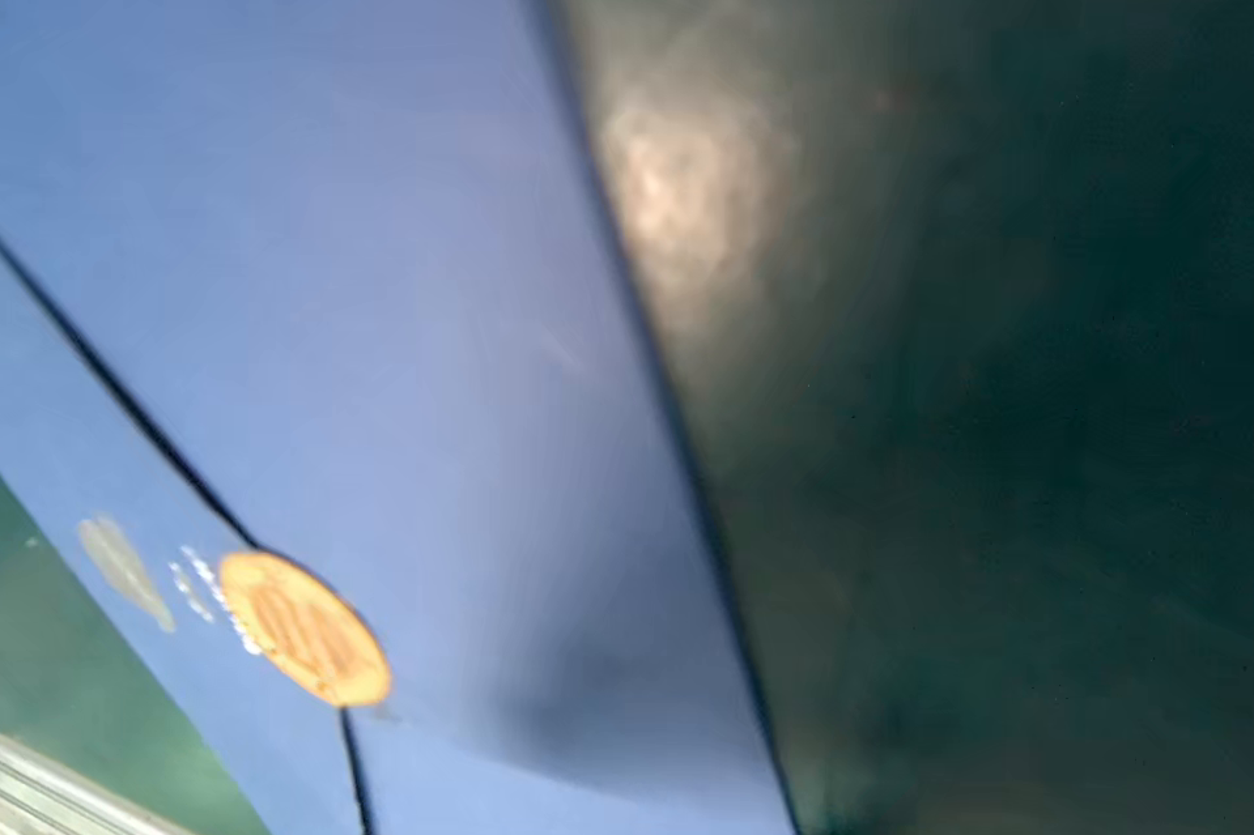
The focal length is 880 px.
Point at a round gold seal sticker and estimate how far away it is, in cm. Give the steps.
Location: (309, 633)
Endpoints: (230, 554), (377, 701)
Size in pixels = √((377 − 230)² + (701 − 554)²) = 208 px
Physical size ≈ 2.7 cm
Depth = focal length × physical size / size in pixels = 880 × 2.7 / 208 = 11.4 cm
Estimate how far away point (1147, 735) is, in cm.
6.4
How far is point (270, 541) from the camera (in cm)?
10.9
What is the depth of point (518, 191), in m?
0.061
